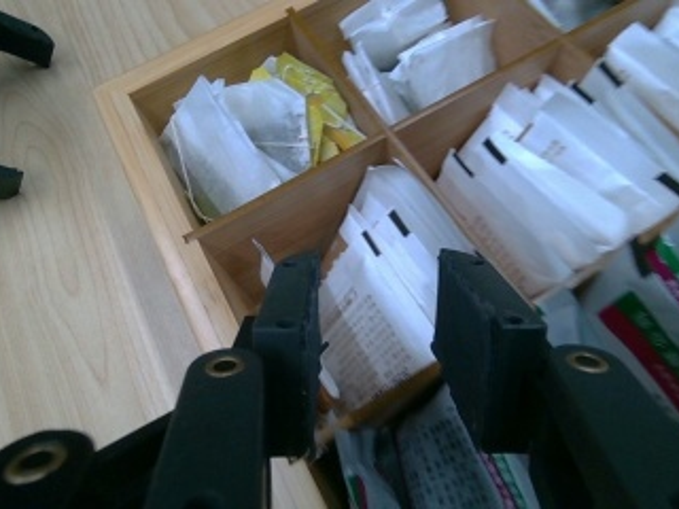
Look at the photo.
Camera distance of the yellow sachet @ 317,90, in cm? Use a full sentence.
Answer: The yellow sachet @ 317,90 sits 16.4 cm from the camera.
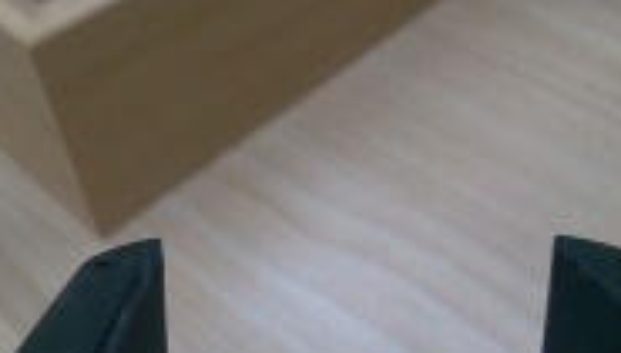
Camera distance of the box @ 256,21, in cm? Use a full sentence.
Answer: The box @ 256,21 sits 22.6 cm from the camera.
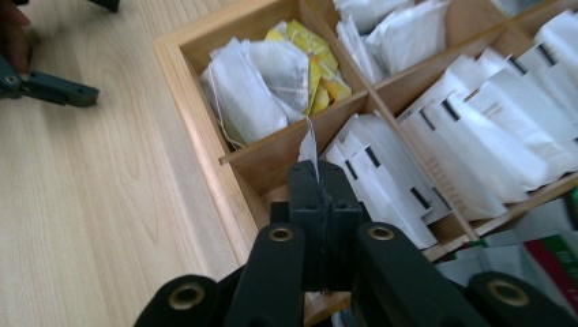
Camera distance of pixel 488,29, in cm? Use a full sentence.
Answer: Pixel 488,29 sits 13.1 cm from the camera.
